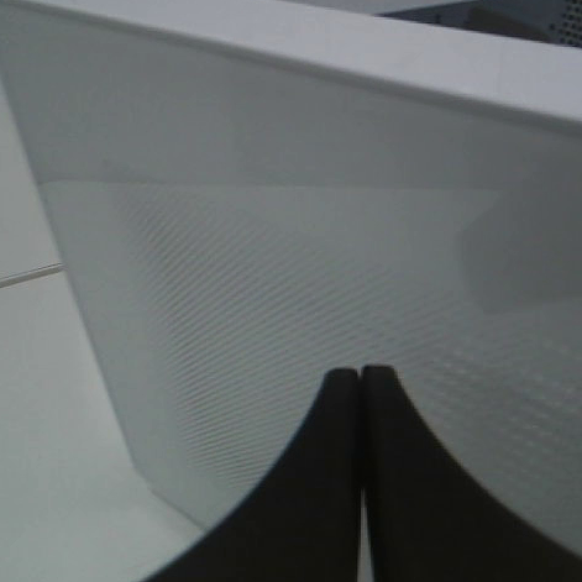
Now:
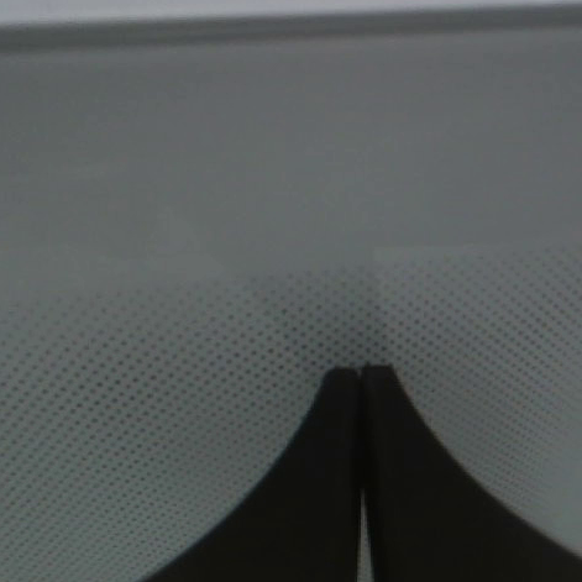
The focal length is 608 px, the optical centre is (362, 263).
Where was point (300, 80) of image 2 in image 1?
out of view
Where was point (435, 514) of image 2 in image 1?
on the gripper
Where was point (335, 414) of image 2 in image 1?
on the gripper
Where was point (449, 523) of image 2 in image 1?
on the gripper
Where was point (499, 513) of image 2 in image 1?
on the gripper
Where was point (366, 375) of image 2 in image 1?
on the gripper
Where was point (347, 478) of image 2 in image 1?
on the gripper
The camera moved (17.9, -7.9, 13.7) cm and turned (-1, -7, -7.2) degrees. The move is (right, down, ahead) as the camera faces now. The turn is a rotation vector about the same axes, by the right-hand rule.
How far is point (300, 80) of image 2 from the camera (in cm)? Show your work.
In image 1: out of view, so can't triangulate
Estimated depth ~ 11.1 cm
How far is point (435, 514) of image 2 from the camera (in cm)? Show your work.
In image 1: it moves with the camera, so can't triangulate
Estimated depth ~ 7.1 cm
